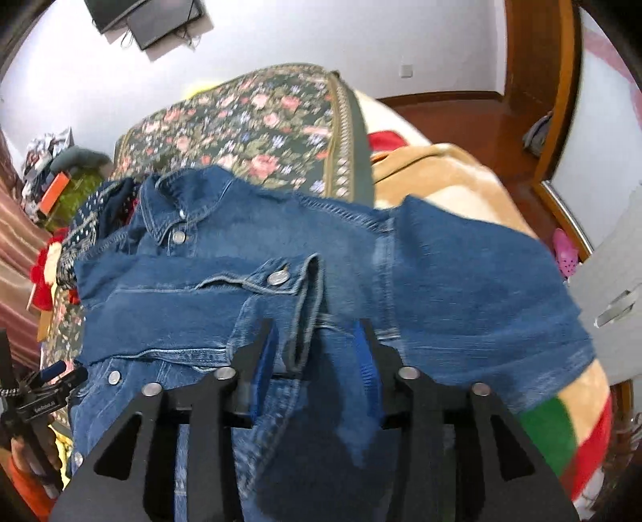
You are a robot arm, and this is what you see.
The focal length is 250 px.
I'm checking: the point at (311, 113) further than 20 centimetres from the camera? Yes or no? yes
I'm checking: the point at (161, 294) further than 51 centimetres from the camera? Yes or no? no
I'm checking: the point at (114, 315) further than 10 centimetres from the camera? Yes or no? yes
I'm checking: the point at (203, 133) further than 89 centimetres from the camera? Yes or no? no
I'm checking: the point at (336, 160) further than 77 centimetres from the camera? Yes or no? no
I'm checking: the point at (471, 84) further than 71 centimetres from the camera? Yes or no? yes
